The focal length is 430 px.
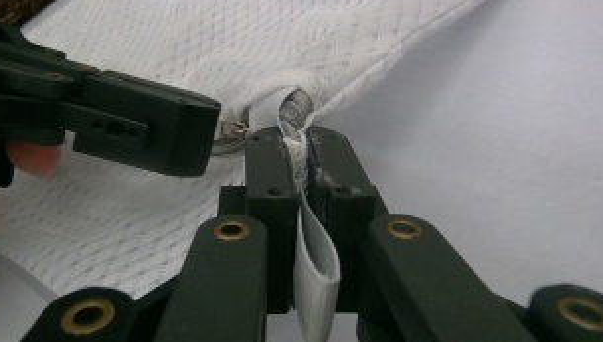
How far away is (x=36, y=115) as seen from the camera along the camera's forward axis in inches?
4.55

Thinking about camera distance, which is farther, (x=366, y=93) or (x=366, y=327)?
(x=366, y=93)

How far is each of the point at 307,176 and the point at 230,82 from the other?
0.106 m

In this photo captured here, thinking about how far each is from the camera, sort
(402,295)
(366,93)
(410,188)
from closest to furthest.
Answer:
1. (402,295)
2. (410,188)
3. (366,93)

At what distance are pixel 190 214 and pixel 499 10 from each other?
0.155m

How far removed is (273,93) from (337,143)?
2.04 inches

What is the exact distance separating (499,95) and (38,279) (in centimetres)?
18.5

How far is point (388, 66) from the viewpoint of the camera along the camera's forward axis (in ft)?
0.563

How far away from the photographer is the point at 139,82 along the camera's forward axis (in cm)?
12.2

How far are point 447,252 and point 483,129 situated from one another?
98 mm

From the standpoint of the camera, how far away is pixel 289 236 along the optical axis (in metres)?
0.081

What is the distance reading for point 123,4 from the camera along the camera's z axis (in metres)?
0.274

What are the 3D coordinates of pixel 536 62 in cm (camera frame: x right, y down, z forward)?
(8.9, -4.1, 16.8)

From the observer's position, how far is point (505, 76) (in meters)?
0.167

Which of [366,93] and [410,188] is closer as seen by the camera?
[410,188]

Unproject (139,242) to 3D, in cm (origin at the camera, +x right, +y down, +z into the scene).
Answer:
(-6.0, 2.6, 15.6)

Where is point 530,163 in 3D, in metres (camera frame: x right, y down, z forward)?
(0.073, -0.003, 0.143)

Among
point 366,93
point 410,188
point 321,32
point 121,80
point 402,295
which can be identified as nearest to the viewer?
point 402,295

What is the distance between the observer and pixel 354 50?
180 millimetres

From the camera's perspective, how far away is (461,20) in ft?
0.623

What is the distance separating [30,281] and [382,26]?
6.89 inches

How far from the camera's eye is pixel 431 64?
0.584 feet
